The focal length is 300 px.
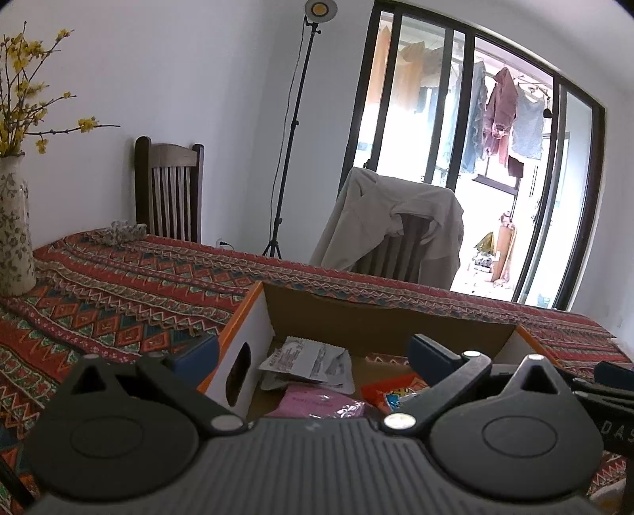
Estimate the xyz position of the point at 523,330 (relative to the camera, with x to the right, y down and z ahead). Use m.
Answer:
(0.257, 0.081, 0.293)

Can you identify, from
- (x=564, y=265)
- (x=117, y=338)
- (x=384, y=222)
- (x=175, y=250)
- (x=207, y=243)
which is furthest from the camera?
(x=564, y=265)

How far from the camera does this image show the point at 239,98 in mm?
1285

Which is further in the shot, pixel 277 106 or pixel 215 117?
pixel 277 106

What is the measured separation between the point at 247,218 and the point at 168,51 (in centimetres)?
126.6

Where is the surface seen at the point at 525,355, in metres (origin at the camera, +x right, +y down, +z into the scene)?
(0.250, 0.107, 0.274)

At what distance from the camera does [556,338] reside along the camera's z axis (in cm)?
43.6

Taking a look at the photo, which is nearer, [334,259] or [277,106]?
[334,259]

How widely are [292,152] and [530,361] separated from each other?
1.80 meters

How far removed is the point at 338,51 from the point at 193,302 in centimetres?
187.4

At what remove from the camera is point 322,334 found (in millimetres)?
322

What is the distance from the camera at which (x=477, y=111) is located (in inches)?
81.10

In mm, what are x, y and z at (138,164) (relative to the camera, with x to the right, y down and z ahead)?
(-461, -262, 645)

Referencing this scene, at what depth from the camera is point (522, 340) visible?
288 millimetres

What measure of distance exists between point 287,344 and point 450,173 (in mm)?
1949

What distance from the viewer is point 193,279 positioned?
437mm

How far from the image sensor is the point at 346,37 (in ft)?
4.98

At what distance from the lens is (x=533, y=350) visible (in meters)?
0.26

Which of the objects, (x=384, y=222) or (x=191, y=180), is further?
(x=384, y=222)

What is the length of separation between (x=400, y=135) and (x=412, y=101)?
1.066 ft

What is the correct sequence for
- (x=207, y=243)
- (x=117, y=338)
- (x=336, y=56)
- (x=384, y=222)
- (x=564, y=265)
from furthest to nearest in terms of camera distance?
(x=564, y=265) → (x=336, y=56) → (x=207, y=243) → (x=384, y=222) → (x=117, y=338)

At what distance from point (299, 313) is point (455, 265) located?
936 mm

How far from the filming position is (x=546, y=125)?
2139mm
